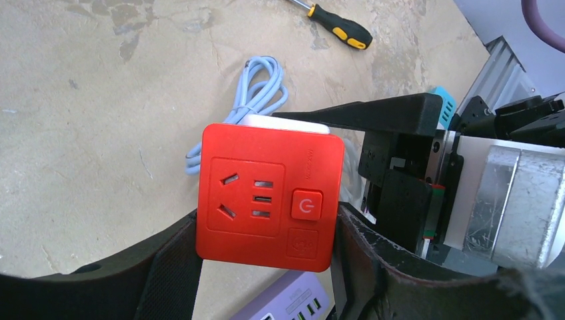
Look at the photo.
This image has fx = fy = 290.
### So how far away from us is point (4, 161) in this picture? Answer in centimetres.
24.0cm

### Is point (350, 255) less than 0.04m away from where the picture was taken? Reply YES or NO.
NO

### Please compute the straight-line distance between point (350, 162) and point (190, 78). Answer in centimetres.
22.9cm

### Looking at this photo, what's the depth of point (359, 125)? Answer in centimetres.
17.9cm

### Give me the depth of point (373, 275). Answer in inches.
3.4in

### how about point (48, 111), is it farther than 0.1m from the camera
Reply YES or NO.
YES

